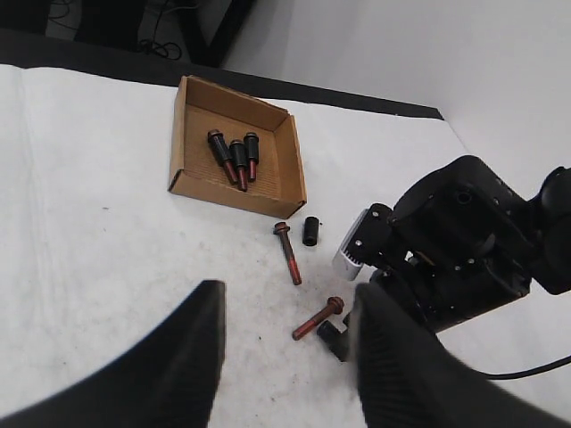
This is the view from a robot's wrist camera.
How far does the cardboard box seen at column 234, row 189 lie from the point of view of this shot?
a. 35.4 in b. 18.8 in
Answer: b
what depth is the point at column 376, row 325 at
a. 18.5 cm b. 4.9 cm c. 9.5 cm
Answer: c
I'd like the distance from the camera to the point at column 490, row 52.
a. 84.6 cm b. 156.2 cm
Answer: a
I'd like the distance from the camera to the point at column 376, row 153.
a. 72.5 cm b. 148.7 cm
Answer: a
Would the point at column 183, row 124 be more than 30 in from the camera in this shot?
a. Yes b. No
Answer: b
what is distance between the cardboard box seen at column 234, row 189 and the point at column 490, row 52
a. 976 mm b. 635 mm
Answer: b
